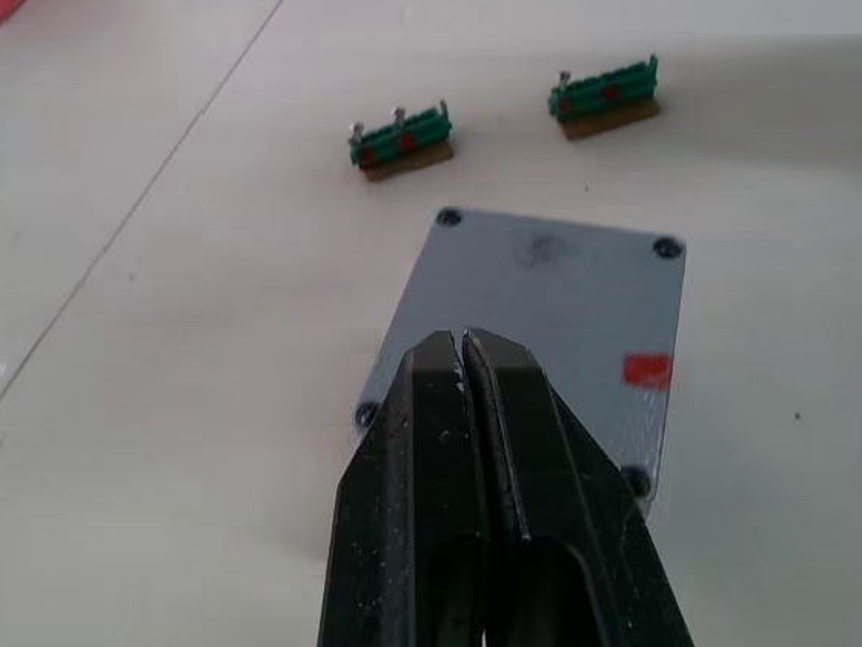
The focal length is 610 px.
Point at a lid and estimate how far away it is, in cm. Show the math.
Pixel: (553, 291)
Endpoints: (395, 310), (670, 376)
Span in pixels = sqrt((670 - 395)**2 + (376 - 310)**2) = 283 px
True span ~ 7.0 cm
Depth = focal length * true span / span in pixels = 610 * 7.0 / 283 = 15.1 cm
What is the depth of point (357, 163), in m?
0.281
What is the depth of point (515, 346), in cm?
8.0
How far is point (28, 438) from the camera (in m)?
0.240
